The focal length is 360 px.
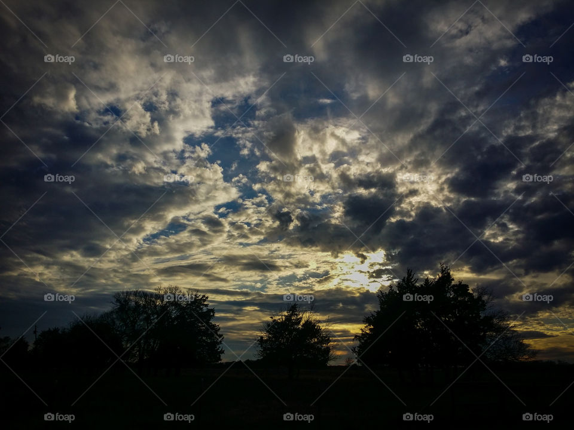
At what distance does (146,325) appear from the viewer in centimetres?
5381

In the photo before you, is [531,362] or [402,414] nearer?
[402,414]

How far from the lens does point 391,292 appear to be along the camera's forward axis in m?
48.9

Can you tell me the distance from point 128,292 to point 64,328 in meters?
33.3

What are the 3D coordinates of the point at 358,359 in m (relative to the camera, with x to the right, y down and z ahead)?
(9.01, 18.28, 45.31)

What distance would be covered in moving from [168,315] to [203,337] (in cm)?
631

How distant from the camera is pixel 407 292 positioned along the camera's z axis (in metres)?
46.8

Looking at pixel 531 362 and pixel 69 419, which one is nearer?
pixel 69 419

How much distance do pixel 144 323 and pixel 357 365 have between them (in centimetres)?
3651

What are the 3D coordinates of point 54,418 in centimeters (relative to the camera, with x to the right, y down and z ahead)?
(-1466, 1285, 2262)

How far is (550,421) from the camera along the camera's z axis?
20312 mm

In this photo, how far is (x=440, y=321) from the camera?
1510 inches

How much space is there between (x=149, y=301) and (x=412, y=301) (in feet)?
126

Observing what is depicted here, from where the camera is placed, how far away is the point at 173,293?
5609 centimetres

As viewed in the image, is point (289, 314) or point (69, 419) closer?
point (69, 419)

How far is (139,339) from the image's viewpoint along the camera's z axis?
52500mm

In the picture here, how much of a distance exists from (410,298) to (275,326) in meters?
18.2

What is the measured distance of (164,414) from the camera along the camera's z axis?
80.2 ft

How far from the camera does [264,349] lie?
48.1 meters

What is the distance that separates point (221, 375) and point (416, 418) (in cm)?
3643

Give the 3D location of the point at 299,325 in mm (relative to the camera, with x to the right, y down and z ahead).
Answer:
(1674, 15147, 49094)
